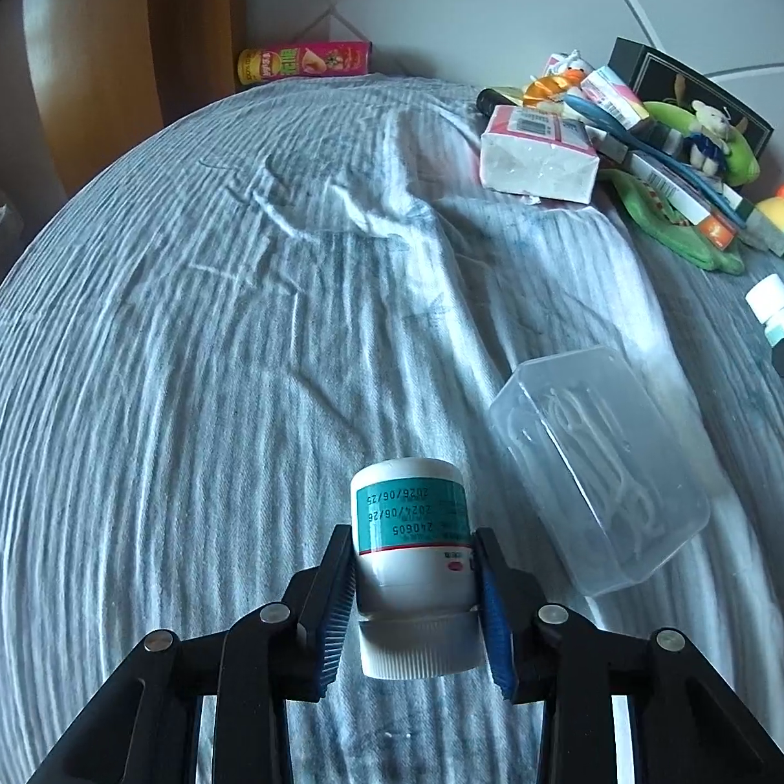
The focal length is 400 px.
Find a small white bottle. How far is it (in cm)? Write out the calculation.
Position in the image: (410, 524)
Edge pixels: (356, 573), (473, 562)
Span in the image = sqrt((473 - 356)^2 + (573 - 562)^2) = 118 px
Actual span: about 3.0 cm
Depth = focal length * actual span / span in the image = 400 * 3.0 / 118 = 10.2 cm
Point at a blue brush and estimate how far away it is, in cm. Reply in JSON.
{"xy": [601, 119], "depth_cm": 24.8}
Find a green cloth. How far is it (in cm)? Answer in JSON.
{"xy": [651, 212], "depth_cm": 26.6}
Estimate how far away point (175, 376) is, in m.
0.153
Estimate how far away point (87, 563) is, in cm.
11.1
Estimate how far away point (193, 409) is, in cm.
14.8
